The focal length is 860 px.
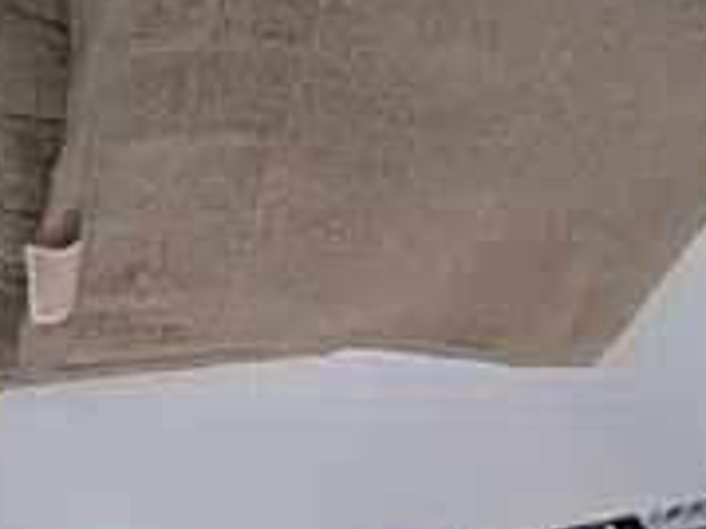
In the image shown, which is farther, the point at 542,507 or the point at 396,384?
the point at 542,507

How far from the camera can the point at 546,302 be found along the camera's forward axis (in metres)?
0.352

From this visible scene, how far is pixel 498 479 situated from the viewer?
1.661 feet

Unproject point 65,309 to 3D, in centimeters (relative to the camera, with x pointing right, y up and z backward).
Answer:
(-8.7, -1.4, -25.1)

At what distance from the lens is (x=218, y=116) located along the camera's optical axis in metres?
0.242

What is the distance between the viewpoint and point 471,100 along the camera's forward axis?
0.271 meters

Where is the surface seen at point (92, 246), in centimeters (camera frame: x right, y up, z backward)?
(-7.9, 0.5, -25.3)

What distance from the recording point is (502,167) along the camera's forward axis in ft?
0.974

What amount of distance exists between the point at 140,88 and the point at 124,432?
0.568ft

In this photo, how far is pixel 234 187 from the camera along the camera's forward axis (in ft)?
0.860

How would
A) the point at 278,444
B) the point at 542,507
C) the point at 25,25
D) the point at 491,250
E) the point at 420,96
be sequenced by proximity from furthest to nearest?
the point at 542,507 > the point at 278,444 > the point at 491,250 > the point at 420,96 > the point at 25,25

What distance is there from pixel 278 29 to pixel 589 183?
140 millimetres

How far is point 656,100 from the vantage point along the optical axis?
296 mm

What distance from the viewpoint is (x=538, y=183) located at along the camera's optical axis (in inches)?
12.15

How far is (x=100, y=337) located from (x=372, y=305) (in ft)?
0.324

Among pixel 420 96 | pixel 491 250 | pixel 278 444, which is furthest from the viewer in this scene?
pixel 278 444

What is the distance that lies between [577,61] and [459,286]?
9.5 centimetres

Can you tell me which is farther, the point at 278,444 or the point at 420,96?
the point at 278,444

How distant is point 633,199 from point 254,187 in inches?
5.89

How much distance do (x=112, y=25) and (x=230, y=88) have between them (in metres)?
0.046

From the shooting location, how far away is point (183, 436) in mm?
363

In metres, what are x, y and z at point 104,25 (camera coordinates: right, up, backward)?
(-0.057, 0.054, -0.193)
